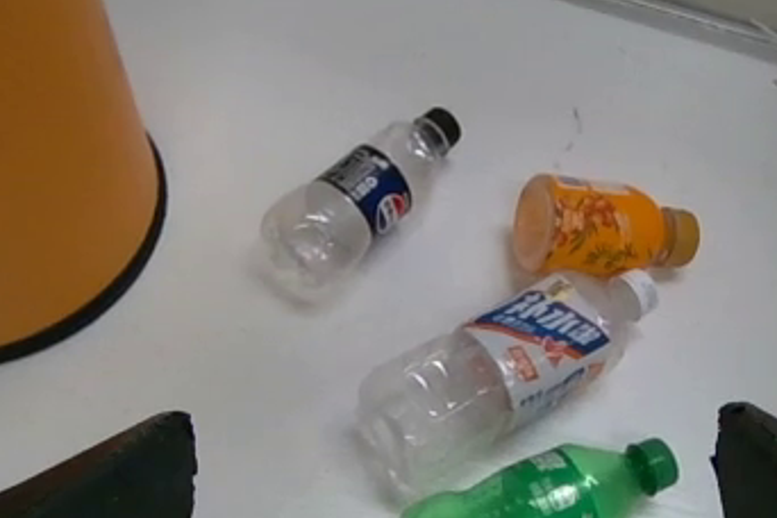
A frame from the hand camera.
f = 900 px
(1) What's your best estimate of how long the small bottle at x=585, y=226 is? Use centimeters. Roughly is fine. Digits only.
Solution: 12
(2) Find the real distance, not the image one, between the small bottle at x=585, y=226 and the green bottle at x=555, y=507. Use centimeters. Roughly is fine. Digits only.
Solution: 17
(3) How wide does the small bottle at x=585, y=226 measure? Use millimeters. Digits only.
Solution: 57
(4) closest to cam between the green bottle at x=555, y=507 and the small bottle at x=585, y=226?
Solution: green bottle
